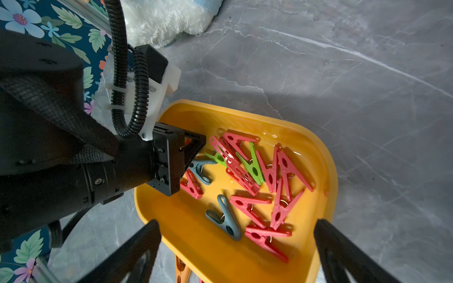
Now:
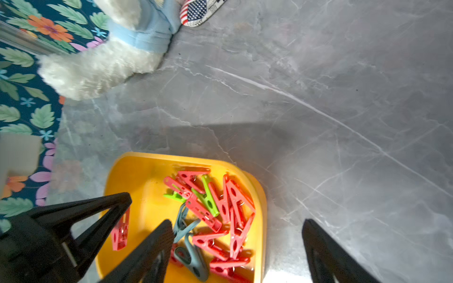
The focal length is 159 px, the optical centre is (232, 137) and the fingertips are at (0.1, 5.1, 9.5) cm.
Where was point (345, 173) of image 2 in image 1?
[421, 131]
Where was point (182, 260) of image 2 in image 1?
[213, 220]
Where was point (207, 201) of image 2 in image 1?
[252, 168]
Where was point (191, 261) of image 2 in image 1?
[225, 221]
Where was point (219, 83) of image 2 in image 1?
[272, 43]
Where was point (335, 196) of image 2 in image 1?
[407, 155]
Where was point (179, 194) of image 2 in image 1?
[221, 156]
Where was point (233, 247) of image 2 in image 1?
[275, 217]
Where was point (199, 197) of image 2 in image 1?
[243, 162]
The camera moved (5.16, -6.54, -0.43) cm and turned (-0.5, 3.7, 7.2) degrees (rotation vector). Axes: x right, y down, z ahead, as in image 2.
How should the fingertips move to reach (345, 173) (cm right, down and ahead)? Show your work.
Same point in image 1: (421, 131)
Lens distortion: small
Without the rotation = (421, 131) rotated by (0.5, -3.7, -7.2) degrees = (396, 109)
Disparity in y = 109 - 173 = -64 px
Pixels from centre = 109 - 137 = -28 px
Depth = (focal length * move down - pixels from centre * move ahead) / disparity = (159 * (-6.54) - (-28) * (-0.43)) / (-64) = (-1039.86 - 12.04) / (-64) = -1051.9 / (-64) = 16.4 cm
Right of the camera ~ 11.6 cm
Down from the camera ~ 3.5 cm
From the fingertips = (right, down, depth) - fingertips = (11.6, 3.5, 16.4) - (0.1, 5.1, 9.5) = (11.5, -1.6, 6.9) cm
Between the fingers? no
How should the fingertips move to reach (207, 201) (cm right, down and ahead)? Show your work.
Same point in image 1: (252, 168)
Lens distortion: small
Without the rotation = (252, 168) rotated by (0.5, -3.7, -7.2) degrees = (245, 164)
Disparity in x = 245 - 207 = 38 px
Pixels from centre = 245 - 232 = 13 px
Depth = (focal length * move right - pixels from centre * move ahead) / disparity = (159 * 5.16 - 13 * (-0.43)) / 38 = (820.44 - (-5.59)) / 38 = 826.03 / 38 = 21.7 cm
Right of the camera ~ -3.4 cm
Down from the camera ~ 8.1 cm
From the fingertips = (right, down, depth) - fingertips = (-3.4, 8.1, 21.7) - (0.1, 5.1, 9.5) = (-3.5, 3.0, 12.2) cm
Between the fingers? no
